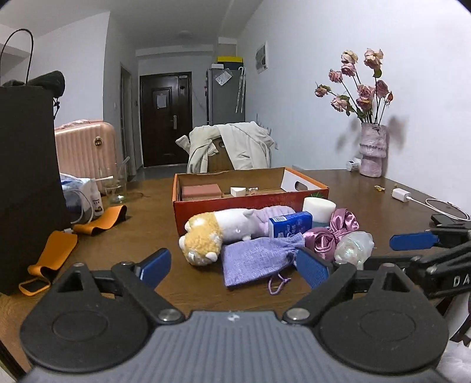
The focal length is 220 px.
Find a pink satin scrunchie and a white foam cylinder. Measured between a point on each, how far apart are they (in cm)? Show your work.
Pink satin scrunchie: pixel (333, 233), depth ≈ 34.0 cm
White foam cylinder: pixel (319, 208), depth ≈ 35.9 cm
Gap in the image plane ≈ 4.5 cm
Depth gap = 35.9 - 34.0 = 1.9 cm
Straight-line distance = sqrt(gap in the image plane^2 + depth gap^2) = sqrt(4.5^2 + 1.9^2) = 4.9 cm
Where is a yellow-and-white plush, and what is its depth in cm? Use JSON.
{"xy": [218, 231], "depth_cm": 33.2}
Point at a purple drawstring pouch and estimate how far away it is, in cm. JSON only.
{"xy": [253, 259], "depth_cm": 28.9}
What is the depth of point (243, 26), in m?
2.700
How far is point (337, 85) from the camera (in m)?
1.080
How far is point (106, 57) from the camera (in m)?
2.092
